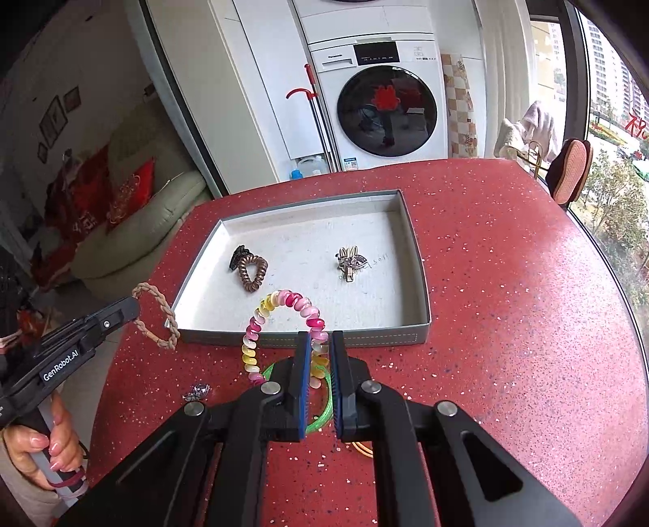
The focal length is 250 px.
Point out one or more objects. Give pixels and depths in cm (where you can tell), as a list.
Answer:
- white washing machine (385,106): 95.3 cm
- red speckled worktop (507,324): 19.2 cm
- brown spiral hair tie (252,274)
- grey tray (422,280): 21.8 cm
- little silver hair clip (349,262): 28.5 cm
- pink-and-yellow spiral hair tie (280,320)

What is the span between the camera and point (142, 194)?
1.070 meters

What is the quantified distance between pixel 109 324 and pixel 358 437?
0.192 metres

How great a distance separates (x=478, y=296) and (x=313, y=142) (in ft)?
4.023

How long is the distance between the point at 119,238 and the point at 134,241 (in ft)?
0.461

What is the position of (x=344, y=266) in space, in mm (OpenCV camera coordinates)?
(31, -11, 286)

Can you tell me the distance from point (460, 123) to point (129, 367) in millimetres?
1573

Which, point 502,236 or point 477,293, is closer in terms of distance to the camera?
point 477,293

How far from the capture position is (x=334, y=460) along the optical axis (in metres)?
0.163

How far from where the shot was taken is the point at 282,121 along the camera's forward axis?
1.104m

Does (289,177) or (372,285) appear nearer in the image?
(372,285)

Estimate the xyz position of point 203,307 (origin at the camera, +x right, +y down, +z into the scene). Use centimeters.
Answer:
(-15.4, 4.2, 31.2)

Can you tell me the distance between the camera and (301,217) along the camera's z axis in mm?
371

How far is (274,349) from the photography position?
0.815 ft

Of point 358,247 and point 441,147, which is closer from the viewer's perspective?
point 358,247

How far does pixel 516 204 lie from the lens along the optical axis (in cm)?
29.1

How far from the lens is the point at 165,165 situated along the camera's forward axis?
1.153m

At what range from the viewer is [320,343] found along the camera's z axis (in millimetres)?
127
